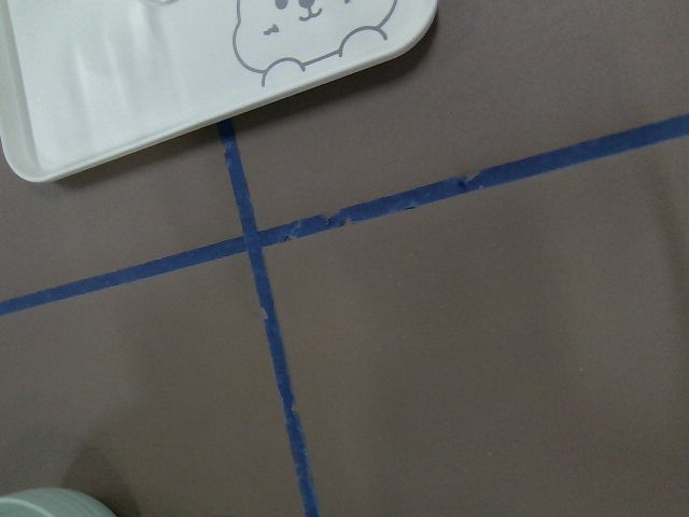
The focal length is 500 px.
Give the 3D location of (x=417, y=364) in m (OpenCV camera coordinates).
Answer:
(0.040, 0.060, 0.276)

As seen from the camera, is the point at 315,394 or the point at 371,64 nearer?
the point at 371,64

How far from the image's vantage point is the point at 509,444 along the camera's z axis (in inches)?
10.32

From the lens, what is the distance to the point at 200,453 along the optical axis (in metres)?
0.321

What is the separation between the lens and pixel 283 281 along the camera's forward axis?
299 mm

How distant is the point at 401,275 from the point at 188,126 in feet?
0.511

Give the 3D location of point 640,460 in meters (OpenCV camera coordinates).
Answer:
(0.145, 0.100, 0.244)

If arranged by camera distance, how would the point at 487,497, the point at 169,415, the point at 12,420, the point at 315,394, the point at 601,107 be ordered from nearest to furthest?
the point at 601,107, the point at 487,497, the point at 315,394, the point at 169,415, the point at 12,420

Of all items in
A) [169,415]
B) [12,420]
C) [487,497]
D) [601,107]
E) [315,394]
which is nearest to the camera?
[601,107]

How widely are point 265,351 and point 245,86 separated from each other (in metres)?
0.161

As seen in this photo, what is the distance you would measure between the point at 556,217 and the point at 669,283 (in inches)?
2.37

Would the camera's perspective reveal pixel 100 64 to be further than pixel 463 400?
Yes

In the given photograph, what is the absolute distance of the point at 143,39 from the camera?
0.323m

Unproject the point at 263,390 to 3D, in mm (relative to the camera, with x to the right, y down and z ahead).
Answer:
(-51, 82, 305)

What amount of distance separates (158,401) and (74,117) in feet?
0.660

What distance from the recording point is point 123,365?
337 mm

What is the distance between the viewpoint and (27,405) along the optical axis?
366mm

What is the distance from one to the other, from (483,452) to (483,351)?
0.179 ft

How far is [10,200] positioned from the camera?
0.365 m

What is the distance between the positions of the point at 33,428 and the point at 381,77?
0.347 meters

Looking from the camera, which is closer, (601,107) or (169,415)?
(601,107)

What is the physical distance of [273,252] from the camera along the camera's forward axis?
0.986ft

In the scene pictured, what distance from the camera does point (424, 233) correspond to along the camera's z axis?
0.272 metres
